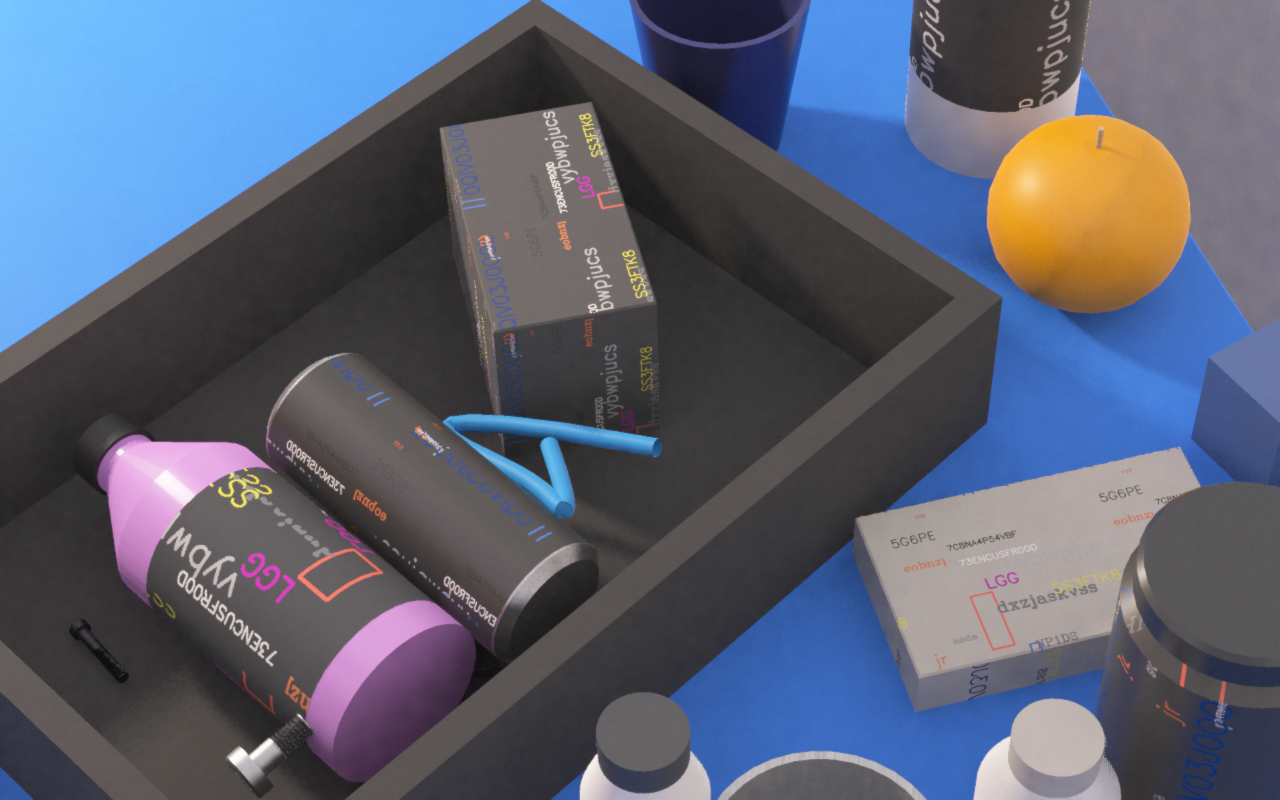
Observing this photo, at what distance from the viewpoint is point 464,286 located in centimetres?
109.3

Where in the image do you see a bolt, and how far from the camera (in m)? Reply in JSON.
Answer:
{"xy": [268, 756], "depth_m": 0.901}

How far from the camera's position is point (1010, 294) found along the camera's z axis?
110.6 cm

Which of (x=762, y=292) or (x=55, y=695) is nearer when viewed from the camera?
(x=55, y=695)

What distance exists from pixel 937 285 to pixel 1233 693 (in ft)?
0.786

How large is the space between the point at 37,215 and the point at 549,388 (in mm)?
276

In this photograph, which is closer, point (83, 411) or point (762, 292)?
point (83, 411)

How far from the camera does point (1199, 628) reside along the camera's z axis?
821 mm

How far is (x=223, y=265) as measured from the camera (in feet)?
3.427

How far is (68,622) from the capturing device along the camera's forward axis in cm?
99.9

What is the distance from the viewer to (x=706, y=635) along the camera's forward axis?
0.968m

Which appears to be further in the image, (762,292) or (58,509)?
(762,292)

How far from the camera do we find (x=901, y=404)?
98.6cm

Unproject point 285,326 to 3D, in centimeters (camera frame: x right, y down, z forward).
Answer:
(-15.0, -3.1, 109.7)

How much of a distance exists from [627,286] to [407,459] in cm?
11.9

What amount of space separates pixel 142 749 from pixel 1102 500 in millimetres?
376

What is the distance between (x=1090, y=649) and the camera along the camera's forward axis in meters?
0.965

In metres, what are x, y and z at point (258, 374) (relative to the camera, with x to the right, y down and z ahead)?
(-0.159, -0.011, 1.081)
